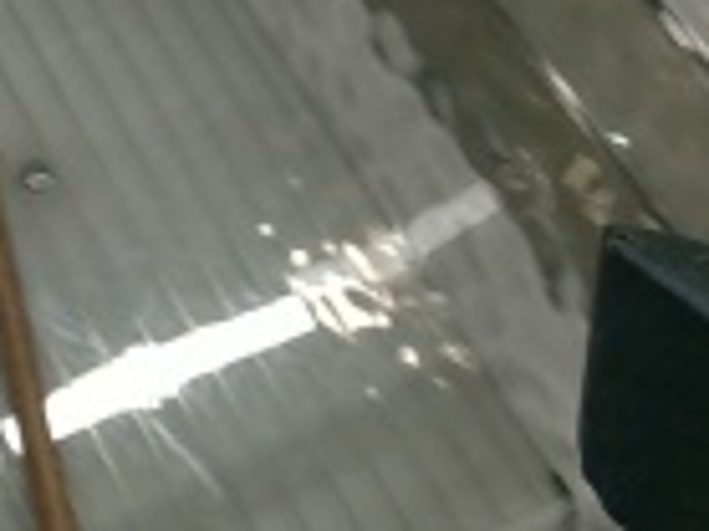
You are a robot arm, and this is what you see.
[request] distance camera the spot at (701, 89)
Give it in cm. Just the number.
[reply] 22.2
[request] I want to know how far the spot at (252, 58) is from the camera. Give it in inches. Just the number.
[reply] 11.2
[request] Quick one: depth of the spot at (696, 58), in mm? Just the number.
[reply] 221
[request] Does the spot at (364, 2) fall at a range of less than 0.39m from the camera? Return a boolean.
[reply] True
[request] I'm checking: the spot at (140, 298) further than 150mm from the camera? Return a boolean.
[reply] True
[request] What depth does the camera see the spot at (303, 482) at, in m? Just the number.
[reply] 0.243
